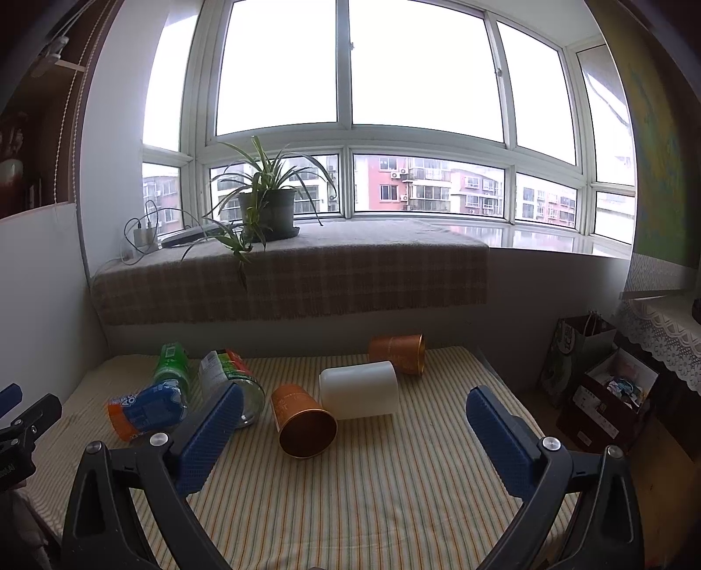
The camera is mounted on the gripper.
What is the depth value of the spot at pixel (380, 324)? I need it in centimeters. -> roughly 54.1 centimeters
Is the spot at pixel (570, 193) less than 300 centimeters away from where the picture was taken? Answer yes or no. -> yes
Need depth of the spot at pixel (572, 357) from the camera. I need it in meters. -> roughly 0.539 meters
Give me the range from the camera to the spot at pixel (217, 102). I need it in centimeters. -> roughly 90.5 centimeters
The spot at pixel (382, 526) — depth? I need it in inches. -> roughly 7.8 inches
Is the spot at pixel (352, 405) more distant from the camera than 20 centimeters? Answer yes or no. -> yes
